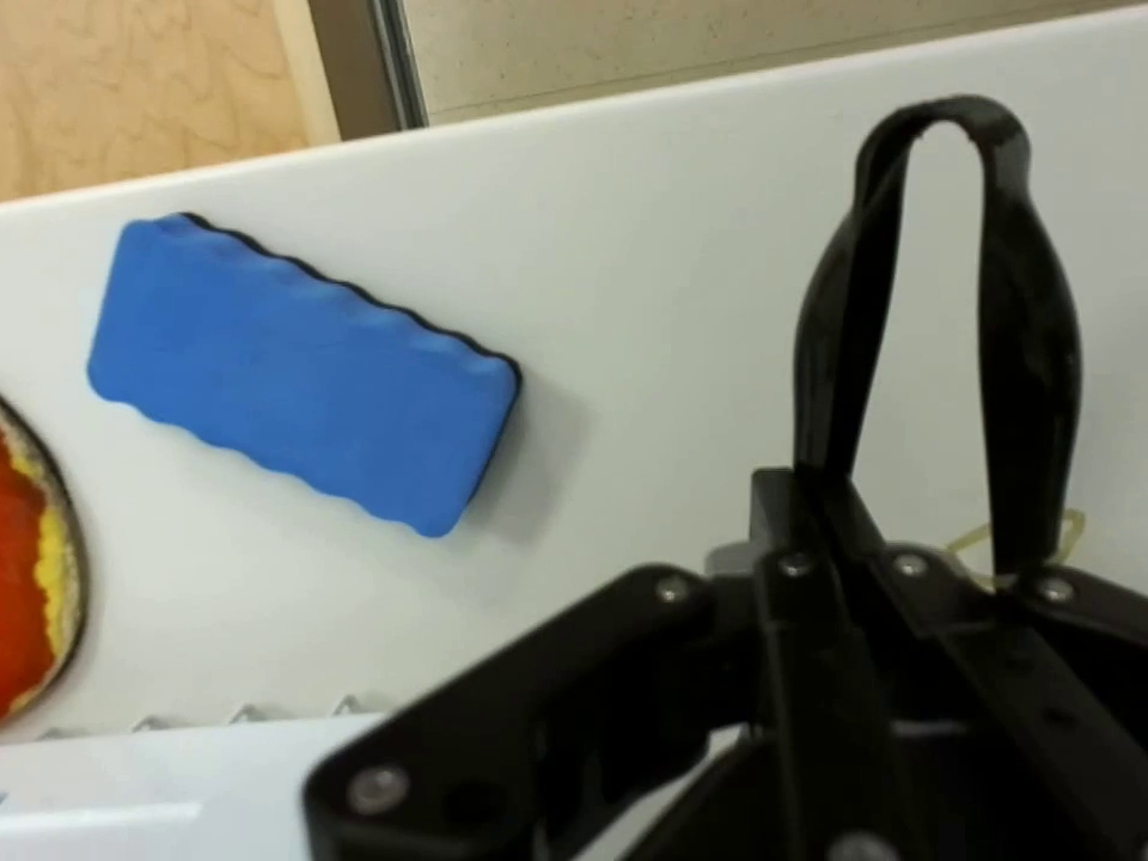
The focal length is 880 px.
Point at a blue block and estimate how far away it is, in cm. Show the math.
Position in the image: (246, 348)
Edges: (107, 288), (490, 454)
Apparent size = sqrt((490 - 107)^2 + (454 - 288)^2) = 417 px
True size ≈ 10.6 cm
Depth = focal length * true size / apparent size = 880 * 10.6 / 417 = 22.4 cm
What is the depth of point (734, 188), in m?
0.226
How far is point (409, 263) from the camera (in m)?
0.238
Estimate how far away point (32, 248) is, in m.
0.244
